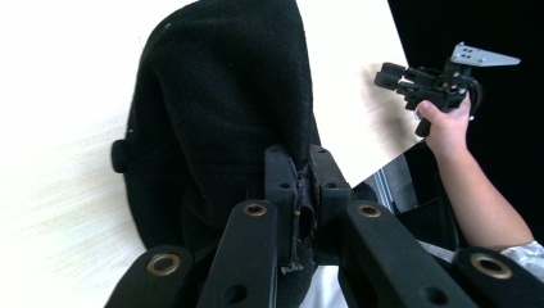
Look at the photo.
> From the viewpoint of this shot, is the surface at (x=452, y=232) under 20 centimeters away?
No.
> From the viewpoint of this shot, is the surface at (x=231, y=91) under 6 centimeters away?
No.
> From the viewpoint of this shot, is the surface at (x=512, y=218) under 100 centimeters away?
Yes.
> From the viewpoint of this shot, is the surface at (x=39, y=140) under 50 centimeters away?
Yes.
